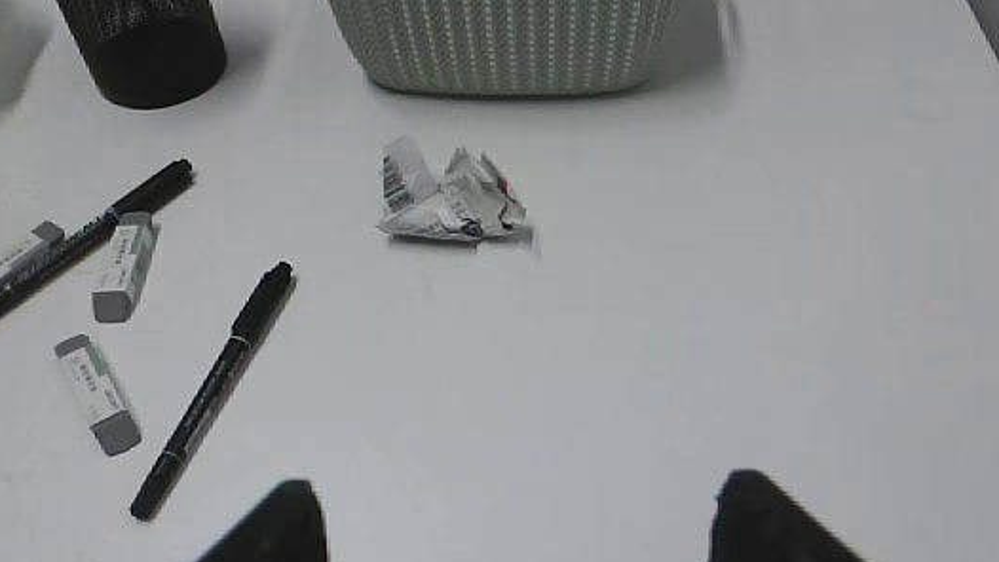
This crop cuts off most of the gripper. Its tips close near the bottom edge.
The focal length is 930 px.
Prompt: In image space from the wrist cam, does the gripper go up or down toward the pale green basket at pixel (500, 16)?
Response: up

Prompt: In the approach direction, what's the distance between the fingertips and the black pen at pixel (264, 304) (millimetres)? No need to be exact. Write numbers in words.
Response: two hundred ninety-five millimetres

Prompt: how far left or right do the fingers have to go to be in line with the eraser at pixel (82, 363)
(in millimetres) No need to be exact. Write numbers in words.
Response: one hundred eighty-two millimetres left

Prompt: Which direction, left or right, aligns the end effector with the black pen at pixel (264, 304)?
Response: left

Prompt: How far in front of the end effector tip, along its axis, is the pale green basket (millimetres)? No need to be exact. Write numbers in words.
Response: three hundred ninety-two millimetres

